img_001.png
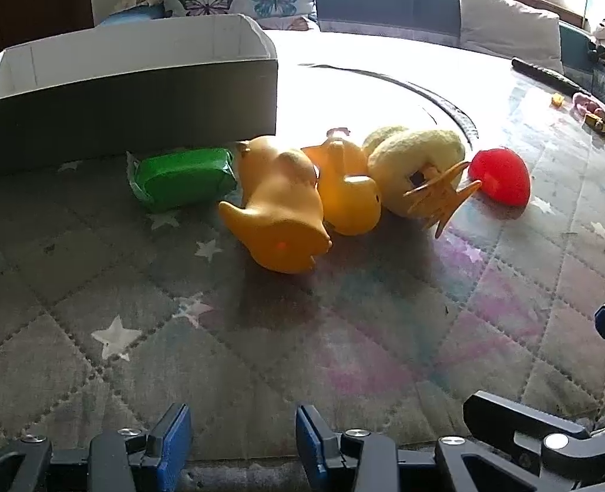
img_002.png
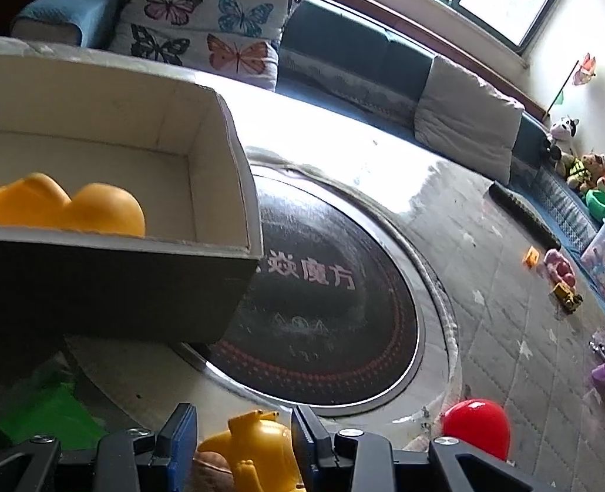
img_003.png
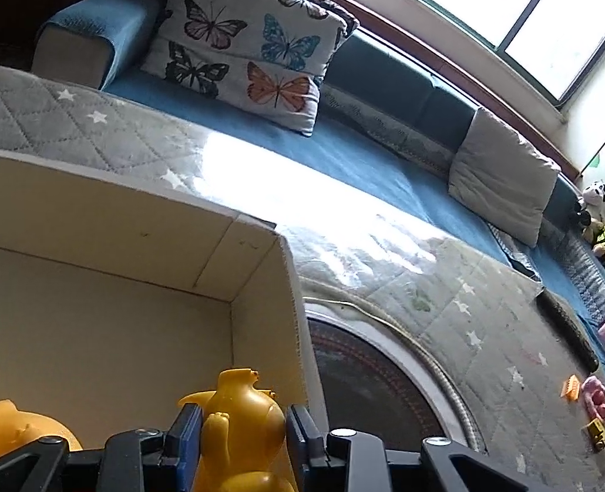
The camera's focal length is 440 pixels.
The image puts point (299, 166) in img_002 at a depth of 44.2 centimeters.
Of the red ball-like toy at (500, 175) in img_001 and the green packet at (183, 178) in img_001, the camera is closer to the green packet.
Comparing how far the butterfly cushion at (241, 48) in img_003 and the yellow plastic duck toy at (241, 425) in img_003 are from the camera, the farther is the butterfly cushion.
